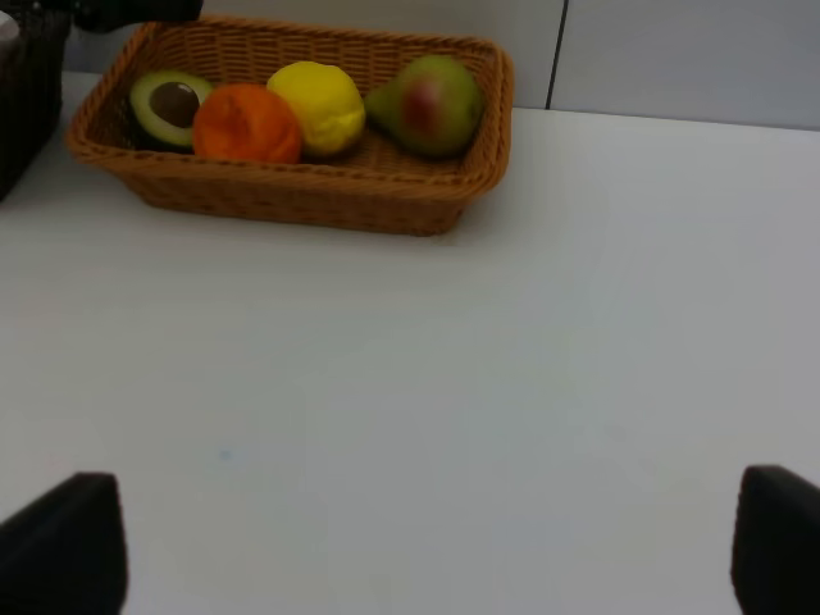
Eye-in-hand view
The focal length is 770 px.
If a tool sweeps the halved avocado leftward in the camera image, does the halved avocado get closer to the lemon?
[A] yes [B] no
B
Which vertical edge of the picture, right or left, is nearest to the halved avocado?
[A] left [B] right
A
